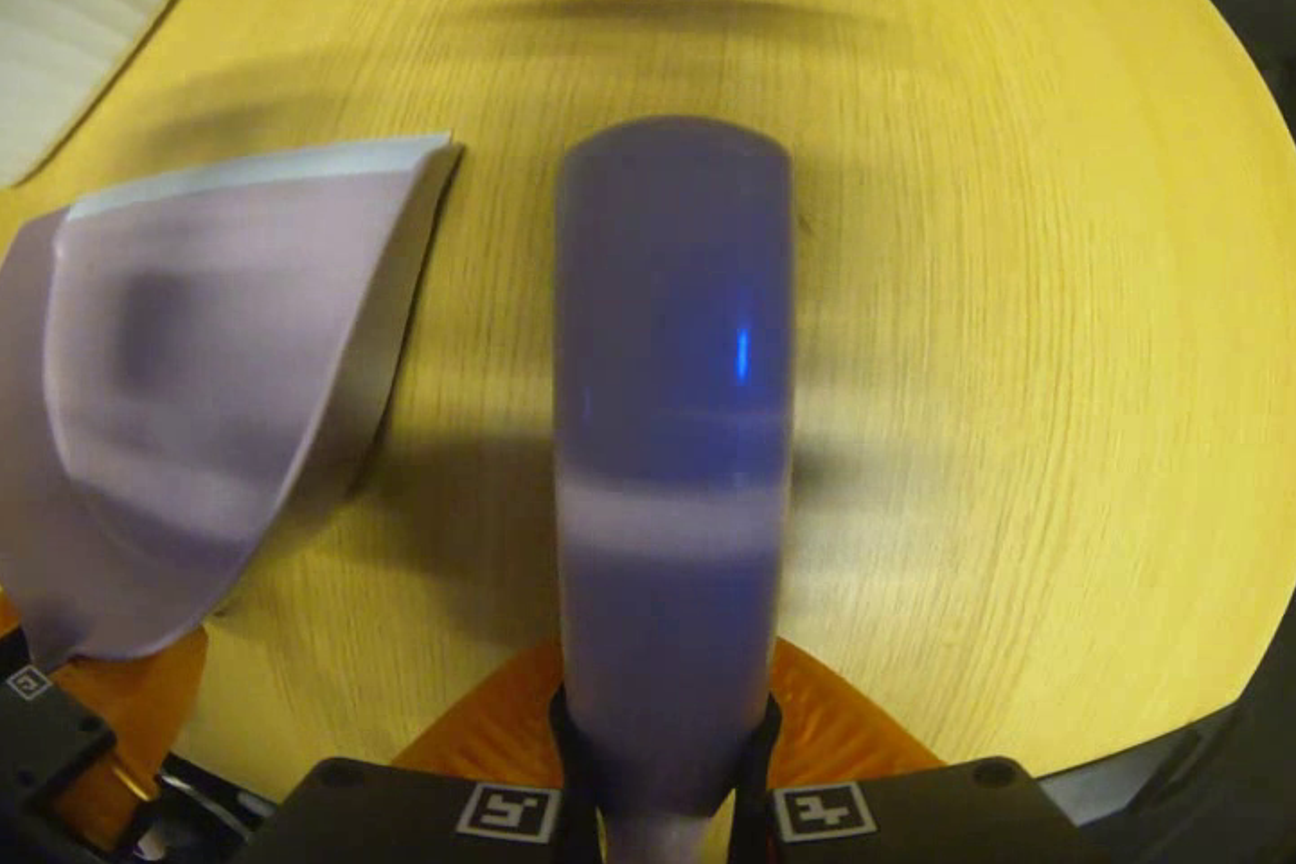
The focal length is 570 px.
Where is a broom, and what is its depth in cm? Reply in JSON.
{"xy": [674, 435], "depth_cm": 7.5}
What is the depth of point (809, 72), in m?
0.12
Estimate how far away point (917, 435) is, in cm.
13.1
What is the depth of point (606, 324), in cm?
7.5
